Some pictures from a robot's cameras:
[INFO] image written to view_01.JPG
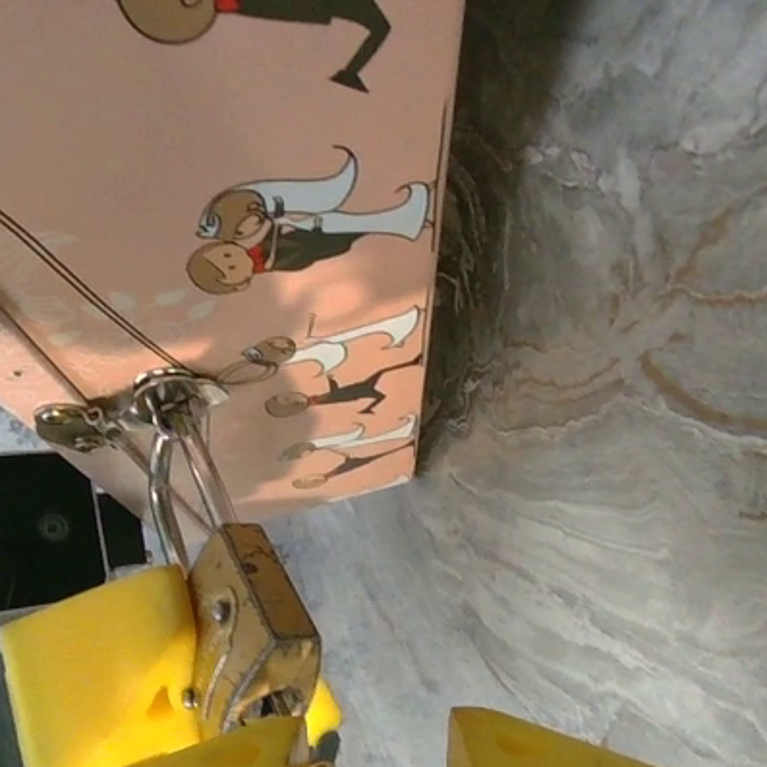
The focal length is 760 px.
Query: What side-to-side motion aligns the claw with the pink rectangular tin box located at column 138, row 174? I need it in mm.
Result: left 32 mm
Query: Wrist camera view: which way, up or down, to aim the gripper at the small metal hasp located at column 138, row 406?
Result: up
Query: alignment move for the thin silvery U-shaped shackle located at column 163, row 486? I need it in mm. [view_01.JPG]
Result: left 42 mm, up 4 mm
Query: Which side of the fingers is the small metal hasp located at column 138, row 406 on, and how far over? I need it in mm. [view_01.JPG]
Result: left 47 mm
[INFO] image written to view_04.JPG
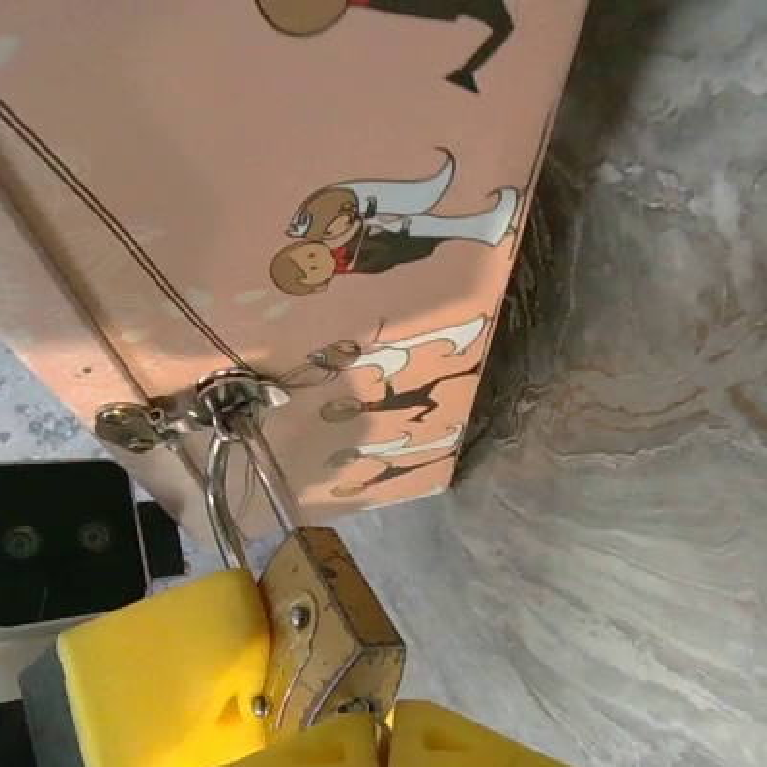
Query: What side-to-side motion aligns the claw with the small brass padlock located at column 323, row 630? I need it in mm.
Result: left 8 mm
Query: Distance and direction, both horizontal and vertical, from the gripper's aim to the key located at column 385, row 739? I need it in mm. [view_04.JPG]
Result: right 0 mm, up 9 mm
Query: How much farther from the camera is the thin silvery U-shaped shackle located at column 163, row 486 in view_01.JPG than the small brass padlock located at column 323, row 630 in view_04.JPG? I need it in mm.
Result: 46 mm
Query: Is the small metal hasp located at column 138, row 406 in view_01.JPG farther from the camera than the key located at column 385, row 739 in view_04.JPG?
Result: yes
